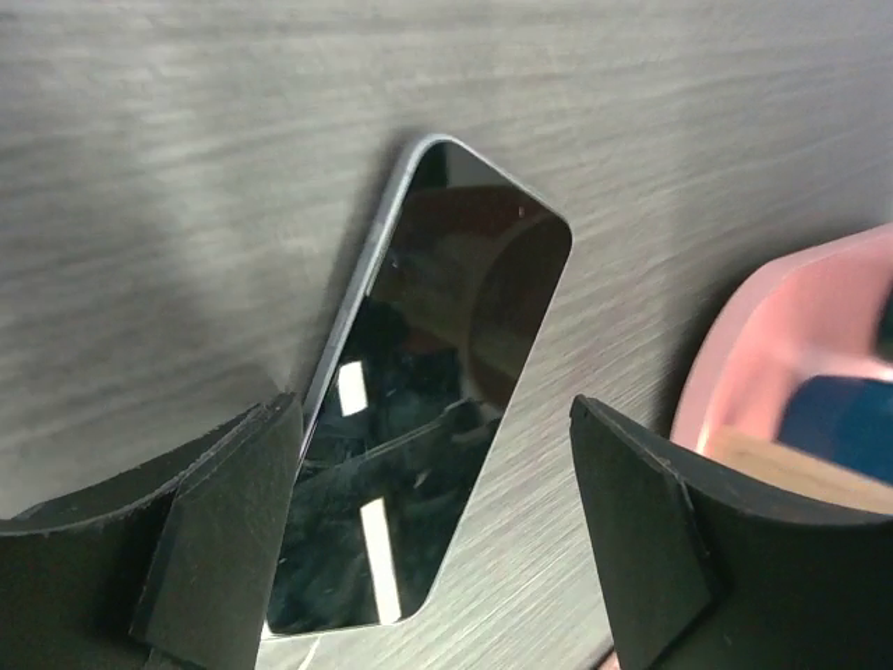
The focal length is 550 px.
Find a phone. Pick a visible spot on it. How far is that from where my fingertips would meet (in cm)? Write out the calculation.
Where the fingertips would meet: pixel (435, 405), depth: about 14.9 cm
Phone: pixel (466, 251), depth: about 17.2 cm
Ahead = object depth - fingertip depth = 17.2 - 14.9 = 2.3 cm
Right of the fingertips: about 0.9 cm
Down from the fingertips: about -4.5 cm
Straight-line distance = sqrt(ahead^2 + right^2 + down^2) = sqrt(2.3^2 + 0.9^2 + (-4.5)^2) = 5.1 cm
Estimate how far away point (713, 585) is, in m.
0.071
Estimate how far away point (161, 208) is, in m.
0.122
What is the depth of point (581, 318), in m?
0.231
